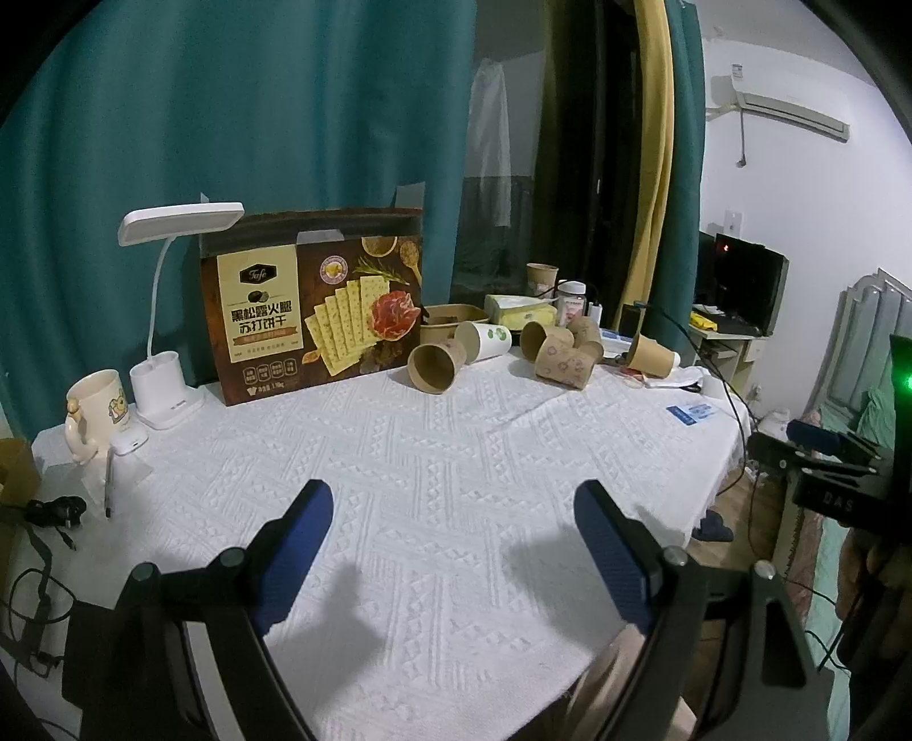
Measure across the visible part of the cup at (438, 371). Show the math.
Real span ~ 7.5 cm
Opposite edges: (433, 343), (443, 391)
Span in the image = sqrt((443 - 433)**2 + (391 - 343)**2) = 49 px
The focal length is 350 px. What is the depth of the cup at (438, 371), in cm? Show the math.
Depth = focal length * real span / span in the image = 350 * 7.5 / 49 = 53.6 cm
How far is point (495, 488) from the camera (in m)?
0.340
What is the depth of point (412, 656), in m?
0.184
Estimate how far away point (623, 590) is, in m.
0.070
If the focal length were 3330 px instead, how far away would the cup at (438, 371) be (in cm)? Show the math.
Depth = focal length * real span / span in the image = 3330 * 7.5 / 49 = 509.7 cm
